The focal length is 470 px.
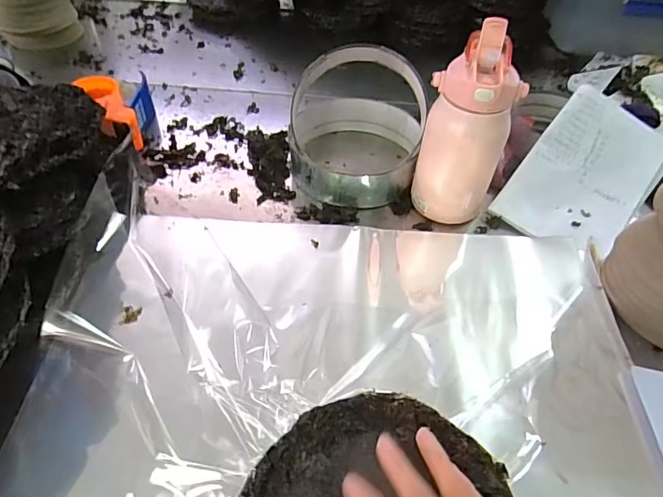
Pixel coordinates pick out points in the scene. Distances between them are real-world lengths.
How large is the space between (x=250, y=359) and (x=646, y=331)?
447mm

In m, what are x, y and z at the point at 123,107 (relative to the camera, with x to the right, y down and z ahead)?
(-0.312, -0.211, 0.698)

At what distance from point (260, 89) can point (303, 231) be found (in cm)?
36.4

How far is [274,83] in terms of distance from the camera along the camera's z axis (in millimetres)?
866

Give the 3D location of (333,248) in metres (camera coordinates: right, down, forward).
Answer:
(0.003, -0.001, 0.601)

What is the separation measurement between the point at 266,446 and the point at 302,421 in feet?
0.109

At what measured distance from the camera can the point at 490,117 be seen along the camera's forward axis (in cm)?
52.6

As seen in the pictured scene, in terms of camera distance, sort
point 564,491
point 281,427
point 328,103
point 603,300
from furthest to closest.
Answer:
point 328,103 > point 603,300 > point 564,491 > point 281,427

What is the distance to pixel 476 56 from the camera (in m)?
0.514

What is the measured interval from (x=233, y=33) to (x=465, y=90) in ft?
2.200

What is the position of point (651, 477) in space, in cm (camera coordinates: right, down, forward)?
(28.9, 20.7, 42.2)

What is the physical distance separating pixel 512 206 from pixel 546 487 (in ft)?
1.181

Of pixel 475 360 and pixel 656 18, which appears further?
pixel 656 18

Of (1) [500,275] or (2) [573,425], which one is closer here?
(2) [573,425]

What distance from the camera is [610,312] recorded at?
1.806ft

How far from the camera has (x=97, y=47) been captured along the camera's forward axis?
0.927 metres

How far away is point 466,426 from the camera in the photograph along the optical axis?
469 mm

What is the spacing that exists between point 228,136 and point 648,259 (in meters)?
0.604

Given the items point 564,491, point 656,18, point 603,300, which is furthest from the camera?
point 656,18

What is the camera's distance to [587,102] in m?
0.670

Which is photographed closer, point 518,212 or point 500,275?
point 500,275

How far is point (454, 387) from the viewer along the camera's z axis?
49.5 cm

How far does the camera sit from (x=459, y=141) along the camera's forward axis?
1.814ft
